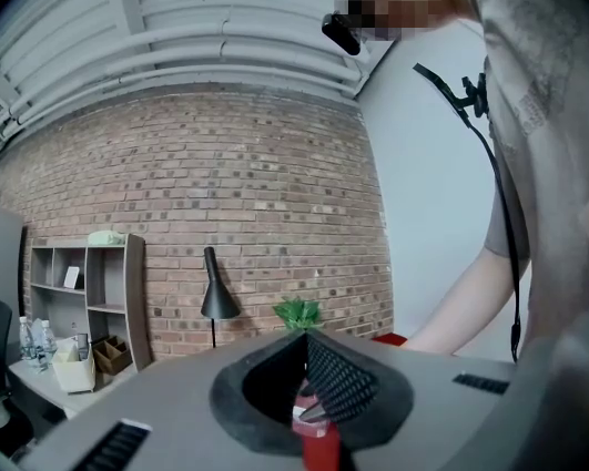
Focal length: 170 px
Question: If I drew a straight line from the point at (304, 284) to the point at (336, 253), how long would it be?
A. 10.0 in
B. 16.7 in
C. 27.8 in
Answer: A. 10.0 in

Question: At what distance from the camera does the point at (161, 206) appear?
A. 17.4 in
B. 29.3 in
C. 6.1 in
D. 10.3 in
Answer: B. 29.3 in

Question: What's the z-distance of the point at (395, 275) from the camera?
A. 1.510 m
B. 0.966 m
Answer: B. 0.966 m

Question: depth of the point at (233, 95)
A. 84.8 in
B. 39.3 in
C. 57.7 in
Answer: B. 39.3 in

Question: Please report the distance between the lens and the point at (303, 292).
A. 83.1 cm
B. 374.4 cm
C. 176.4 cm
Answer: A. 83.1 cm

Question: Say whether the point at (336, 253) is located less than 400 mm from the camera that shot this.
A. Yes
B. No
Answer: B. No

